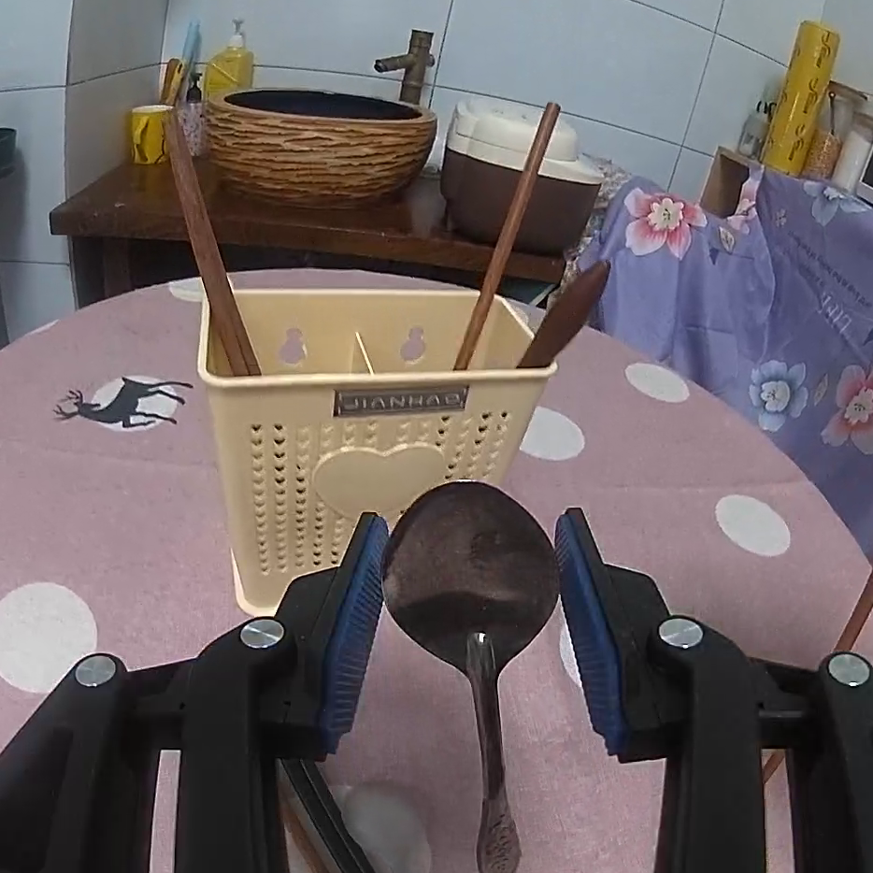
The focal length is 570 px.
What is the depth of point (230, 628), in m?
0.261
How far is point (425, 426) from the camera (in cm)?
23.0
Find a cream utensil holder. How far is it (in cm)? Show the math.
Location: (359, 416)
Endpoints: (217, 458), (536, 403)
Apparent size = √((536 - 217)² + (458 - 403)²) = 324 px
Physical size ≈ 13.3 cm
Distance = focal length × physical size / apparent size = 570 × 13.3 / 324 = 23.4 cm
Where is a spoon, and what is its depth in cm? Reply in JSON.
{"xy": [468, 564], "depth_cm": 10.4}
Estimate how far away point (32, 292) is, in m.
0.780
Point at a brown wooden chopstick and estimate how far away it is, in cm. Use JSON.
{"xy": [551, 112], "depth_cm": 27.7}
